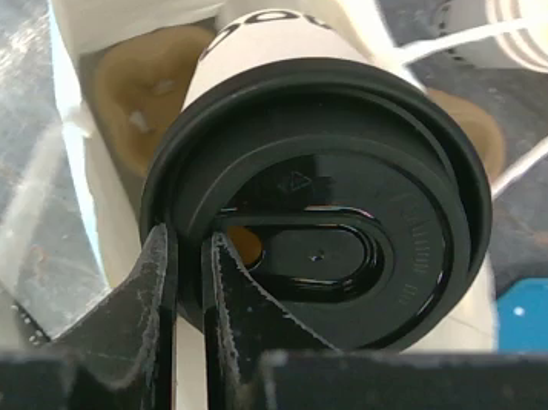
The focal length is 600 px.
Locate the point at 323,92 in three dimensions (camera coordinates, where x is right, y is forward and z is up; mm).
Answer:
(11, 140, 26)

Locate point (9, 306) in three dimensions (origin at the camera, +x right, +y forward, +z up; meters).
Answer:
(-0.212, 0.468, -0.082)

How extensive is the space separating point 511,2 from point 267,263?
0.971ft

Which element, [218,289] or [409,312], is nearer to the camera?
[218,289]

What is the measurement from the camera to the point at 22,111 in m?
0.45

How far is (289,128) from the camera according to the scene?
0.13 m

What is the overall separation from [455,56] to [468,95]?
0.04m

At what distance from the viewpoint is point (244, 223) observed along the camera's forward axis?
141mm

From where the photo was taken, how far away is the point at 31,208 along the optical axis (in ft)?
1.51

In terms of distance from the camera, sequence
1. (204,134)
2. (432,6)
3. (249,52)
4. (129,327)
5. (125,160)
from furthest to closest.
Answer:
(432,6)
(125,160)
(249,52)
(204,134)
(129,327)

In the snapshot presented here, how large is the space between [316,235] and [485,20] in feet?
1.01

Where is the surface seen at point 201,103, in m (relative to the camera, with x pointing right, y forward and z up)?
(-0.017, 0.139, 0.024)

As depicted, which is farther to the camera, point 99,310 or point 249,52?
point 249,52

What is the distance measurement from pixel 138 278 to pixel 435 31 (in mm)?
452

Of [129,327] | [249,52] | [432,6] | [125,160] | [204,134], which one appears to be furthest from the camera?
[432,6]

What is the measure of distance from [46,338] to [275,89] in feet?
1.35

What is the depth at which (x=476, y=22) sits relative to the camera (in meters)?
0.41

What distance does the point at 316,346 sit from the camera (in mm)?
83

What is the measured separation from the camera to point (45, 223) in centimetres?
46.5

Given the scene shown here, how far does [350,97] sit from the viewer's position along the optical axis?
14.0 cm

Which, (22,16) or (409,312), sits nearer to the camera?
(409,312)

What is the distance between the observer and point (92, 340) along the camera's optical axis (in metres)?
0.08
